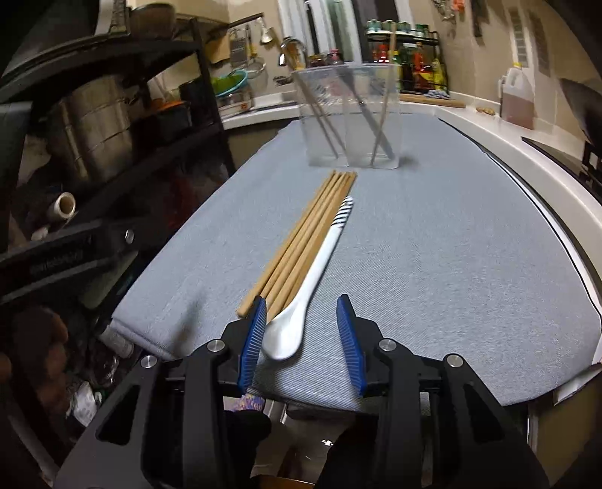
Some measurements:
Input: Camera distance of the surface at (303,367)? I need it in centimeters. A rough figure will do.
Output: Somewhere near 12 cm.
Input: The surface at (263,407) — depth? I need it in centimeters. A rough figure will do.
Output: Close to 69 cm.
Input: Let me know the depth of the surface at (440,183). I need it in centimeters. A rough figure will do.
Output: 25 cm.
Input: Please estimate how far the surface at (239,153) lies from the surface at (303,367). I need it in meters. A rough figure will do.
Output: Best guess: 0.94 m.
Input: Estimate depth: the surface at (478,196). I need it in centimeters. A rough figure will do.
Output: Estimated at 22 cm.
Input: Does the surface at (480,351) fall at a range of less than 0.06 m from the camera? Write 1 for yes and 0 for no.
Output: 0
